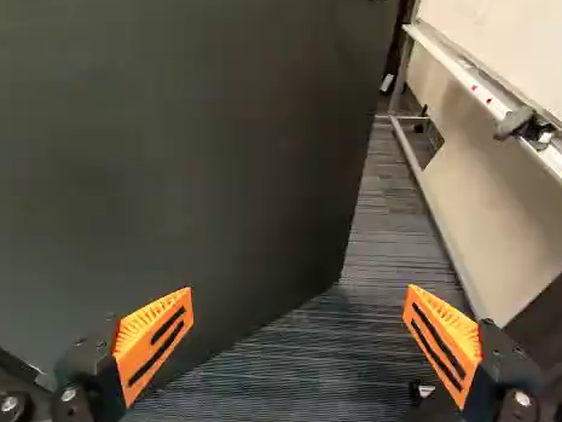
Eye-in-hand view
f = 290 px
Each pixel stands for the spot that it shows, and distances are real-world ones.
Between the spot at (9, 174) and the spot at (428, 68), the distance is 258.0 cm.
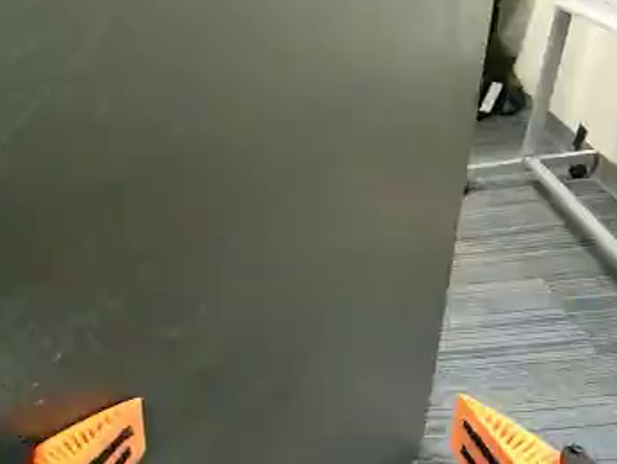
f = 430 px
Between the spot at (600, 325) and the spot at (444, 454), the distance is 65.3 cm.
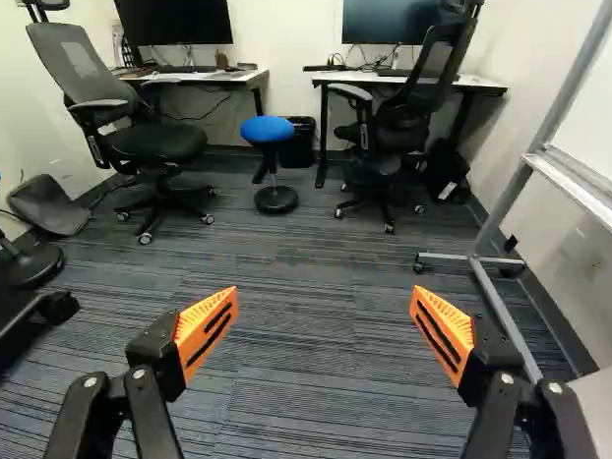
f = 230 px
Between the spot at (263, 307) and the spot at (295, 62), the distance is 197.4 cm.
